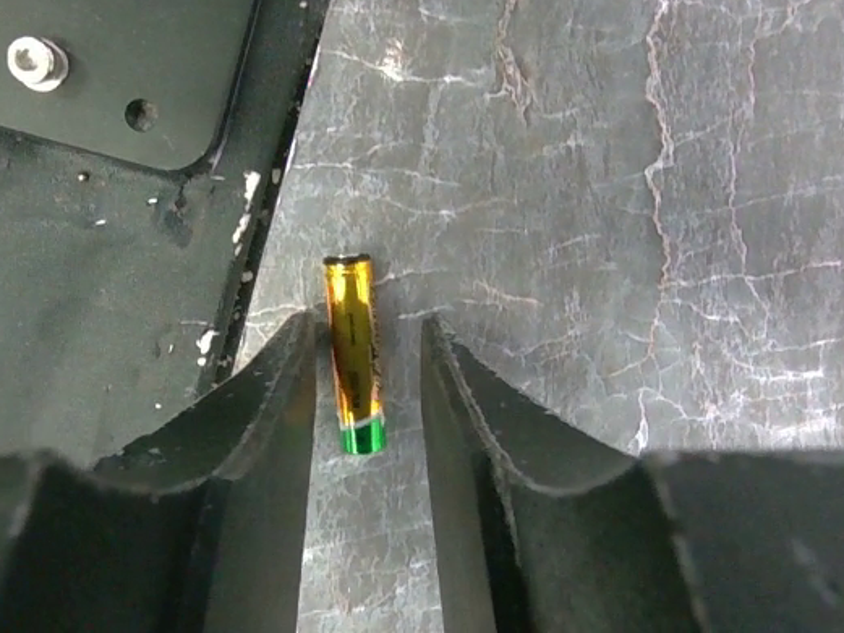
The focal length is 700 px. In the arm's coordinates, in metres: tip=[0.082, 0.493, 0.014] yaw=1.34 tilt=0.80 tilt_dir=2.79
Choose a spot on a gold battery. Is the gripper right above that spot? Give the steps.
Gold battery: pixel (347, 269)
Where the gripper would land: (367, 324)
Error right in the picture ~ -0.004 m
Error up in the picture ~ 0.012 m
Picture right, in the arm's axes = (cos(yaw), sin(yaw)) = (cos(1.34), sin(1.34)) = (0.229, 0.973)
Picture up, in the arm's axes = (-sin(yaw), cos(yaw)) = (-0.973, 0.229)
Move = error right * picture right + error up * picture up = -0.004 * (0.229, 0.973) + 0.012 * (-0.973, 0.229) = (-0.013, -0.001) m
Goal = tip + move = (0.082, 0.493) + (-0.013, -0.001) = (0.069, 0.492) m
Distance to move = sqrt((-0.013)**2 + (-0.001)**2) = 0.013 m
Lined up (within 0.02 m)? 0.013 < 0.02, so yes
